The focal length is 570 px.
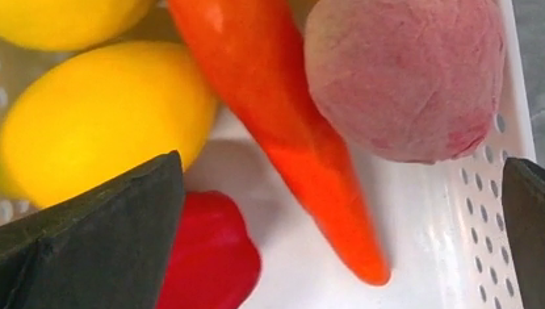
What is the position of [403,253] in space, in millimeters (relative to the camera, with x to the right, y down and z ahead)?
(67, 50, 290)

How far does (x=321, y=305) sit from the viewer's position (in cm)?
29.3

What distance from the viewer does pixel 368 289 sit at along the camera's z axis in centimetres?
29.3

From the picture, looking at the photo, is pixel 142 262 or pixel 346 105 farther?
pixel 346 105

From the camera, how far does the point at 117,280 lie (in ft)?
0.389

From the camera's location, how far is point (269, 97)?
21.9 cm

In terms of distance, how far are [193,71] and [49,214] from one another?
0.129m

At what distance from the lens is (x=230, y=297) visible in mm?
235

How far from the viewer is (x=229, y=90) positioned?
22.1 cm

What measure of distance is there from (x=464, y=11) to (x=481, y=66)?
0.019 meters

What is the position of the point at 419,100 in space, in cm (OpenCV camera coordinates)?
(4.7, -1.7, 17.7)

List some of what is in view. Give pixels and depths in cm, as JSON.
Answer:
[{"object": "white basket", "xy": [428, 297], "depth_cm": 29.4}]

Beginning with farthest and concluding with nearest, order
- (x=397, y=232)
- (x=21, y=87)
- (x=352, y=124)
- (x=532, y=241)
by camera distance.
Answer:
(x=397, y=232)
(x=21, y=87)
(x=352, y=124)
(x=532, y=241)

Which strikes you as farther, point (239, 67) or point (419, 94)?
point (239, 67)

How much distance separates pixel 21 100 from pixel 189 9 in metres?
0.073

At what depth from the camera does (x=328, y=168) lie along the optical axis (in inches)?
9.39

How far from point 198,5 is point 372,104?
2.87 inches

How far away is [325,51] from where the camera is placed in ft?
0.618
